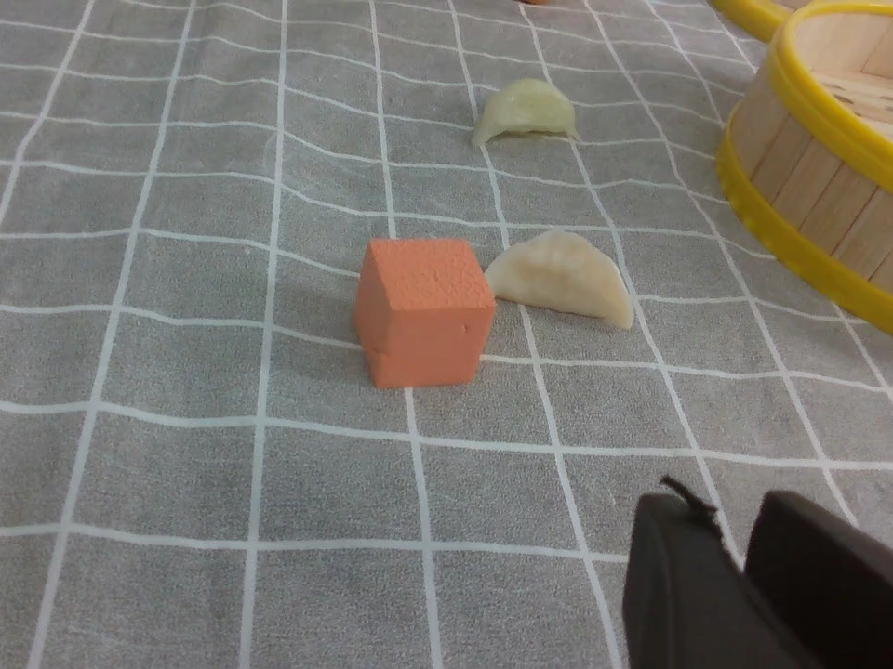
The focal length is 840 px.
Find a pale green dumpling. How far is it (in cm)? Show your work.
Pixel: (526, 108)
Edges: (481, 114), (573, 107)
Size in the image = √((573 - 481)² + (114 - 107)²) = 92 px
Physical size ≈ 4.7 cm
Depth = focal length × physical size / size in the image = 840 × 4.7 / 92 = 42.9 cm
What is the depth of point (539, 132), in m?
0.416
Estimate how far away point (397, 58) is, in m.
0.441
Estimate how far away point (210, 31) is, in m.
0.420
